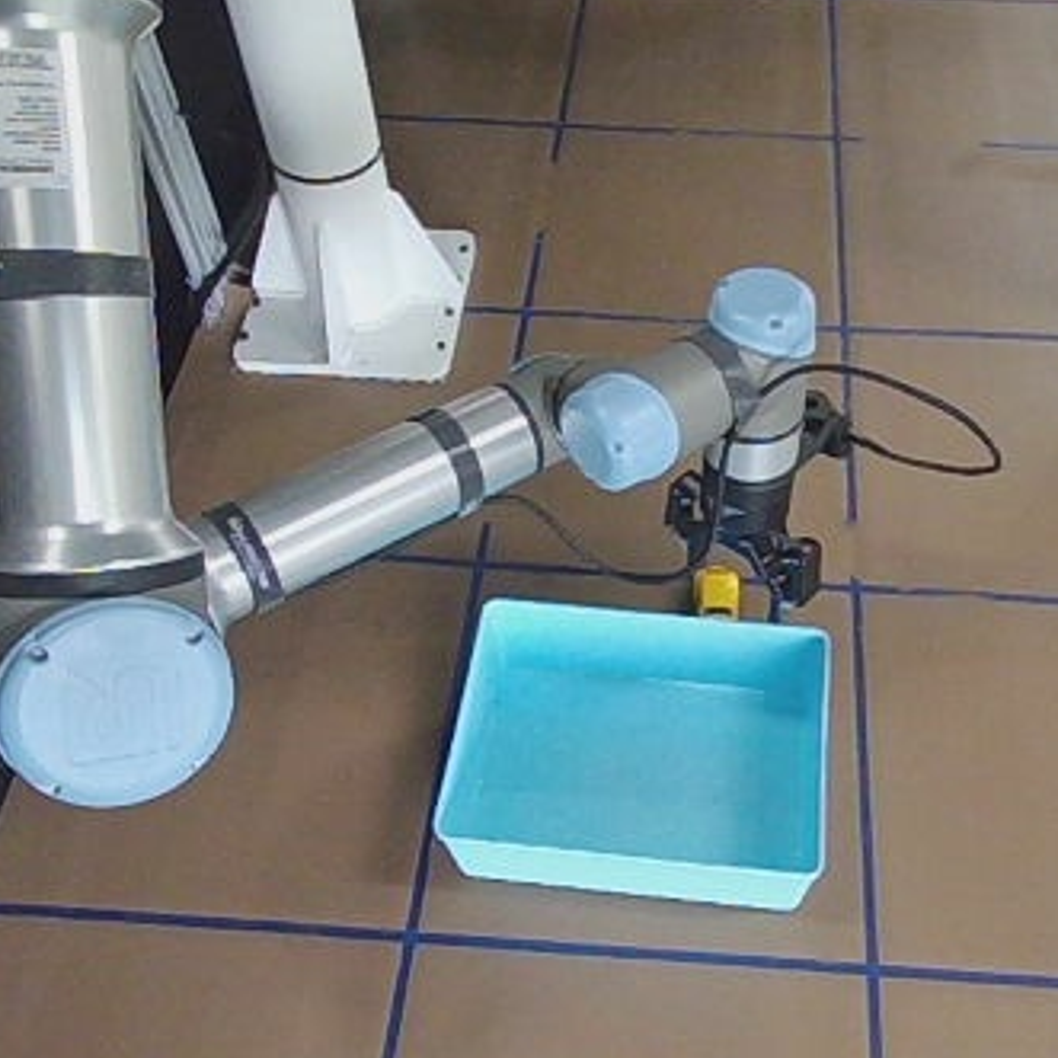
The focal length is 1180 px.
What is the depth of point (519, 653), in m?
1.169
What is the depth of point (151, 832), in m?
1.080
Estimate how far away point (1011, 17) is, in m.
1.883
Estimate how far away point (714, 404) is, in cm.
80.6
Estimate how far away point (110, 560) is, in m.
0.599
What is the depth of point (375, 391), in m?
1.401
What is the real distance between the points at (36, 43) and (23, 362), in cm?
14.8
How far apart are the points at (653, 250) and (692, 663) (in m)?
0.658
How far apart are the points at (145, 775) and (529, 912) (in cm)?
47.9
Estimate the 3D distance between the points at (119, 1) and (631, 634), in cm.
68.7
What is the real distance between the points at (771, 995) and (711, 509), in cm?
41.1
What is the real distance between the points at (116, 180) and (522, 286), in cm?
95.1
